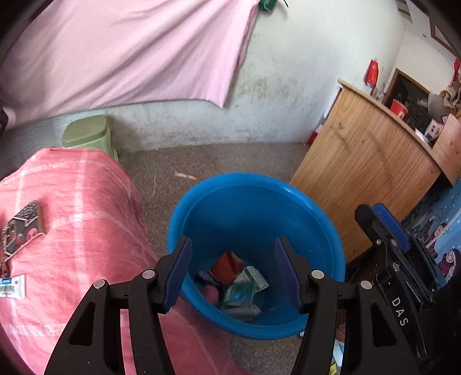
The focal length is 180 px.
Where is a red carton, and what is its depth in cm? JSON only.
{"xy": [227, 265], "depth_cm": 42.6}
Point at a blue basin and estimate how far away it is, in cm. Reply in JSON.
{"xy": [256, 202], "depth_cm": 34.1}
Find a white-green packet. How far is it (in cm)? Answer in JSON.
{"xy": [253, 278], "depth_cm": 41.5}
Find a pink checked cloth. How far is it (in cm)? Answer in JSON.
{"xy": [86, 230], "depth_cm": 11.8}
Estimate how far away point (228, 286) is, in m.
0.391
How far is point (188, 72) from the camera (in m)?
0.735
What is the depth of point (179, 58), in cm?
64.0
